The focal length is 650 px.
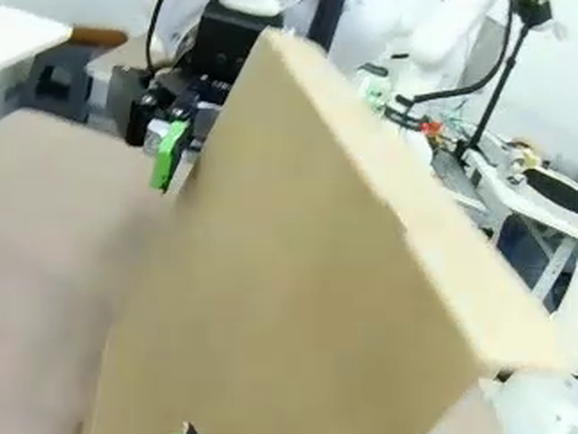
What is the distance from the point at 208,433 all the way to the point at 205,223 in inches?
3.82

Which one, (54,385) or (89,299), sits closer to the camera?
(54,385)

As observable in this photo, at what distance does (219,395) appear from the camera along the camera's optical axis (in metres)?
0.164

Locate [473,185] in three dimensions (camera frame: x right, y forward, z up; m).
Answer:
(0.582, 1.977, 0.103)

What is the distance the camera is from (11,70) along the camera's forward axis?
270.1cm

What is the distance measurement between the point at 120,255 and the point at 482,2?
134.1 centimetres

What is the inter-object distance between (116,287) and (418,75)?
54.38 inches

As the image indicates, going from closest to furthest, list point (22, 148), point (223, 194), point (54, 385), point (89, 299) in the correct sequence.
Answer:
point (223, 194) < point (54, 385) < point (89, 299) < point (22, 148)

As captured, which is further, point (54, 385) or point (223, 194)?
point (54, 385)

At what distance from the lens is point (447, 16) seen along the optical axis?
1.599 meters

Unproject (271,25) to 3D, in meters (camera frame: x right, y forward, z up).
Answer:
(-0.009, 0.396, 0.121)

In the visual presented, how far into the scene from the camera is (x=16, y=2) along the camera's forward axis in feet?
8.967

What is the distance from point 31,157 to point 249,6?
38.7 cm

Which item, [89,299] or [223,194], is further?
[89,299]

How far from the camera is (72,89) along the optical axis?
9.141ft

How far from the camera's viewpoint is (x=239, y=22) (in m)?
0.388

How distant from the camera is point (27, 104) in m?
2.813

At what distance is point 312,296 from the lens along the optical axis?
0.144 meters

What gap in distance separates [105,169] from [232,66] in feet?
1.225

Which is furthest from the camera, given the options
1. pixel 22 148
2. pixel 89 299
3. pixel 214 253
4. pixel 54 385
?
pixel 22 148

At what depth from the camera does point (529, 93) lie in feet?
10.526

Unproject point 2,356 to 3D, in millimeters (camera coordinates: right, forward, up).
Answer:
(-196, 405, -94)

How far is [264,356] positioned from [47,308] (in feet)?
1.211
